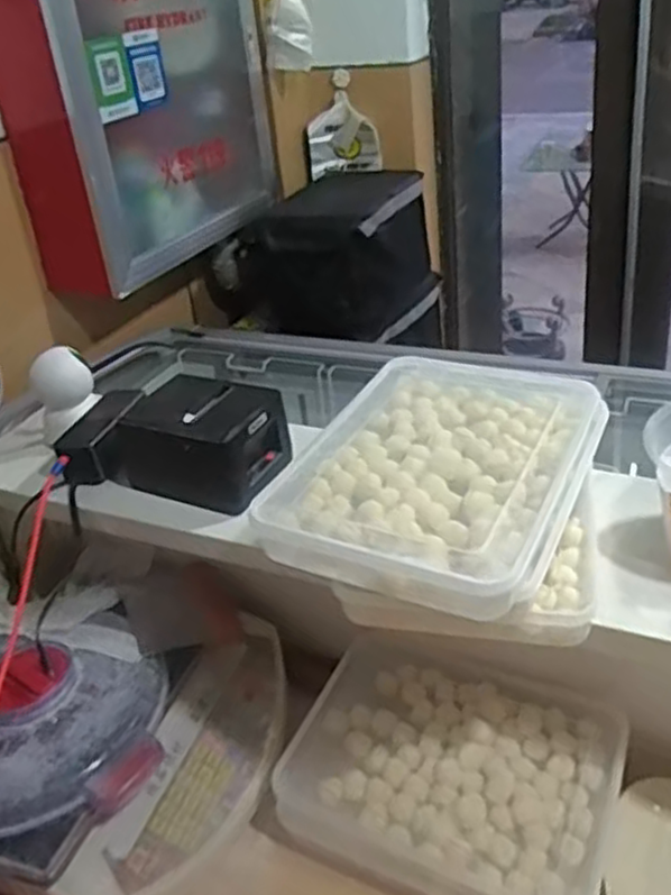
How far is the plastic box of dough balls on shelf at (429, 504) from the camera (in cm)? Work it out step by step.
Endpoints: (255, 501), (542, 580)
Actual size: about 25.5 cm
Apparent size = sqrt((542 - 255)^2 + (580 - 501)^2) = 298 px
Focal length: about 780 px
Distance from the camera = focal length * actual size / apparent size = 780 * 25.5 / 298 = 66.7 cm
